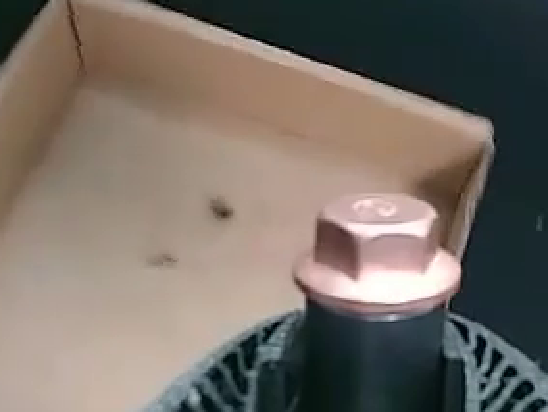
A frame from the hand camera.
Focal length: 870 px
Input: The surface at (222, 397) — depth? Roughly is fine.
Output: Roughly 0.11 meters from the viewpoint.
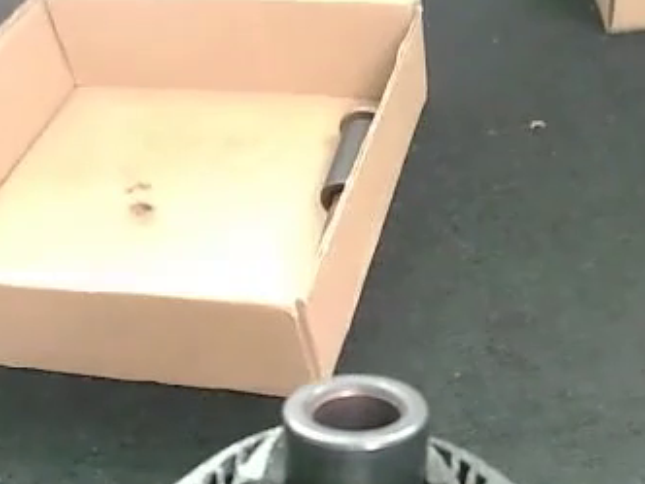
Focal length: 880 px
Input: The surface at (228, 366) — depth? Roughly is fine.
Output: Roughly 0.25 meters from the viewpoint.
